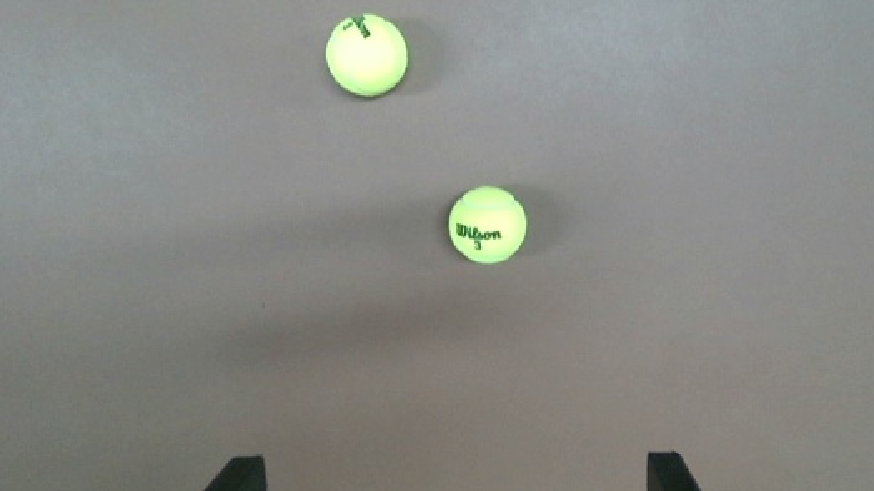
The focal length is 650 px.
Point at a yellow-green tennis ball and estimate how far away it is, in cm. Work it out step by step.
Position in the image: (365, 49)
Opposite edges: (367, 14), (367, 95)
Size in the image = 95 - 14 = 81 px
True size ≈ 6.6 cm
Depth = focal length × true size / size in the image = 650 × 6.6 / 81 = 53.0 cm
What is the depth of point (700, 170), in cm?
60.3
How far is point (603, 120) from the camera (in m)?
0.596
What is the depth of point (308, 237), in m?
0.619
